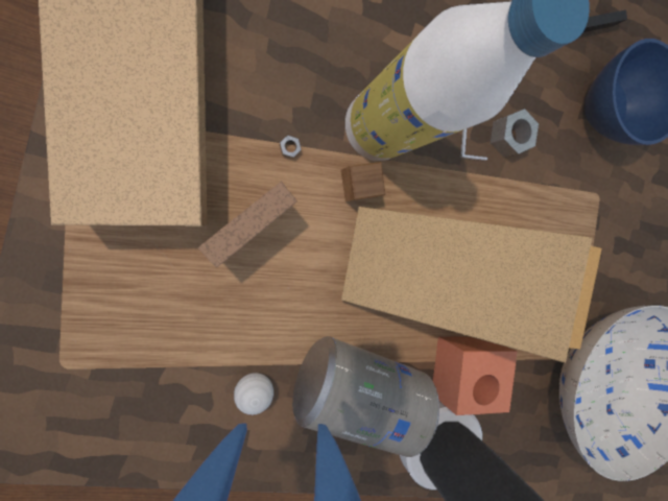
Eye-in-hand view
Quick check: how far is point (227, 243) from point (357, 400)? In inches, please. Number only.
6
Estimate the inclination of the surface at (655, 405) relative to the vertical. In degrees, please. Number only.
43
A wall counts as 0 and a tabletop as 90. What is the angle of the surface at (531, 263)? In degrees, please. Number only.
46
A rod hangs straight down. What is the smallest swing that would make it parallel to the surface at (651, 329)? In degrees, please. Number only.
44
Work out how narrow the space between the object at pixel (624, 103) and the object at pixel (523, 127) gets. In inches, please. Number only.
3
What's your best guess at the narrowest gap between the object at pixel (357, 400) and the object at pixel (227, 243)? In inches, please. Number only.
4
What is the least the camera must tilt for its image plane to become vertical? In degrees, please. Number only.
73
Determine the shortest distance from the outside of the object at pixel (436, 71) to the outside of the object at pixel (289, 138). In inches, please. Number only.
2
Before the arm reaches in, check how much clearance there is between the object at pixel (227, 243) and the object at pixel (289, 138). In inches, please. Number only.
1
